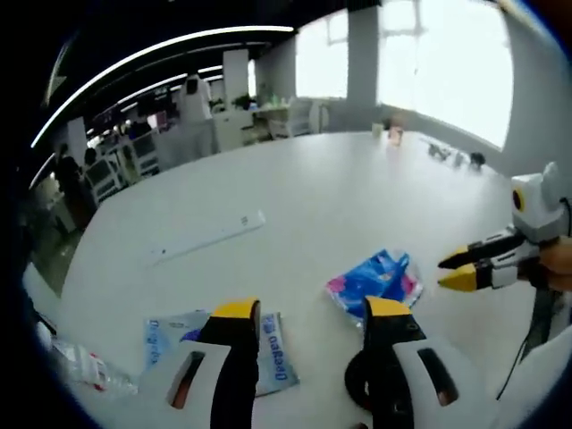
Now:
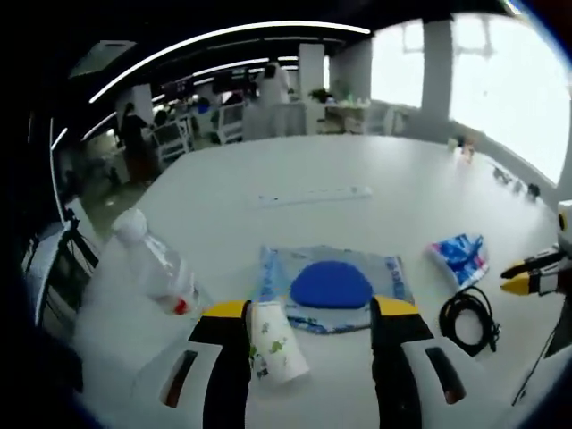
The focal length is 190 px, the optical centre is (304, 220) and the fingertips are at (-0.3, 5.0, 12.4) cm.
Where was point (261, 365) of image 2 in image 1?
out of view
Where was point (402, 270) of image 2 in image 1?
[282, 333]
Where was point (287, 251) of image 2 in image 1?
[166, 321]
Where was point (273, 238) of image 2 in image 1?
[157, 305]
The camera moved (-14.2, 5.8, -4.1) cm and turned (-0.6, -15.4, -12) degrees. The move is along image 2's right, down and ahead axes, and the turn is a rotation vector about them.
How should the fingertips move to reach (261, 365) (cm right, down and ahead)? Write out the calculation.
Match in image 1: out of view, so can't triangulate
Estimated depth ≈ 13.2 cm
Right of the camera ≈ -3.9 cm
Down from the camera ≈ 13.1 cm
From the fingertips = (right, down, depth) - fingertips = (-3.9, 13.1, 13.2) - (-0.3, 5.0, 12.4) = (-3.6, 8.1, 0.8) cm
Between the fingers? no
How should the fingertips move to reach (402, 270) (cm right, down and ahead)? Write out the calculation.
Match in image 1: (282, 333)
Lens distortion: too large to triangulate
Estimated depth ≈ 24.6 cm
Right of the camera ≈ 14.4 cm
Down from the camera ≈ 7.3 cm
From the fingertips = (right, down, depth) - fingertips = (14.4, 7.3, 24.6) - (-0.3, 5.0, 12.4) = (14.7, 2.3, 12.2) cm
Between the fingers? no
